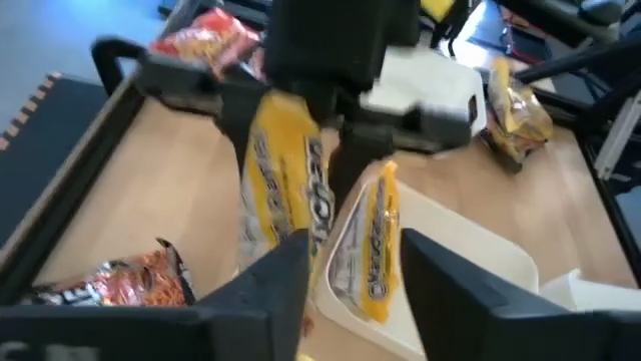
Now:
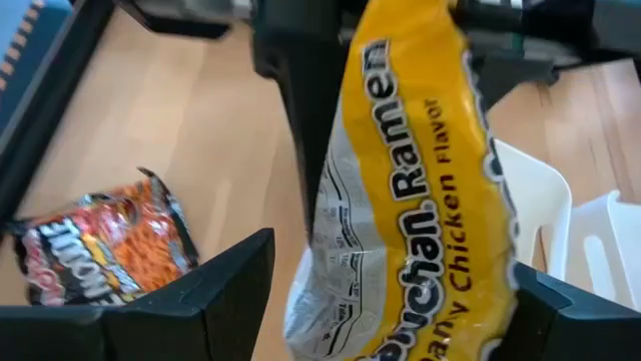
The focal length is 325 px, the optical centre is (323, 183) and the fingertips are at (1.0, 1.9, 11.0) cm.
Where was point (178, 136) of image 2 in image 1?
[192, 210]
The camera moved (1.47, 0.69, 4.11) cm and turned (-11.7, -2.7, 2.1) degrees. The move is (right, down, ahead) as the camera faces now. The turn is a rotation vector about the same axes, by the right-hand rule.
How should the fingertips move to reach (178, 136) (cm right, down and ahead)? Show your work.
Same point in image 1: (192, 210)
Lens distortion: small
Without the rotation = (192, 210) rotated by (11.7, 2.7, -2.1) degrees = (209, 148)
Disparity in x = 209 - 178 = 31 px
Pixels from centre = 209 - 323 = -114 px
Depth = (focal length * move right - pixels from centre * move ahead) / disparity = (325 * 1.47 - (-114) * 4.11) / 31 = (477.75 - (-468.54)) / 31 = 946.29 / 31 = 30.5 cm
Right of the camera = (x - centre x) * depth / focal length = (178 - 323) * 30.5 / 325 = -13.6 cm
Down from the camera = (y - centre y) * depth / focal length = (136 - 183) * 30.5 / 325 = -4.4 cm
Offset = (right, down, depth) - fingertips = (-13.6, -4.4, 30.5) - (1.0, 1.9, 11.0) = (-14.6, -6.3, 19.5) cm
Between the fingers? no
